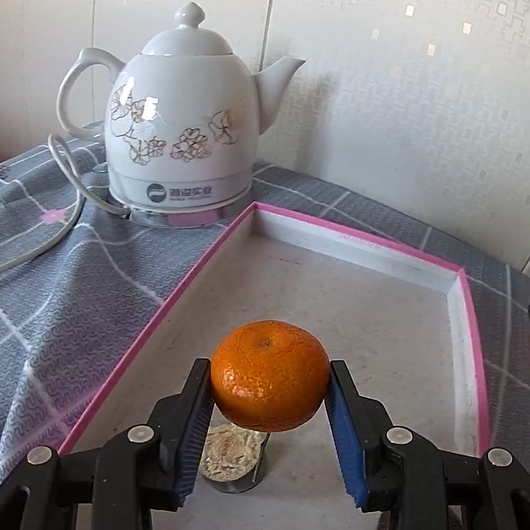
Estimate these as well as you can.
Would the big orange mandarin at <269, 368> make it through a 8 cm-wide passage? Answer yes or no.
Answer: Yes.
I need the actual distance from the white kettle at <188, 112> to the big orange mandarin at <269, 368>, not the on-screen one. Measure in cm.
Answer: 22.1
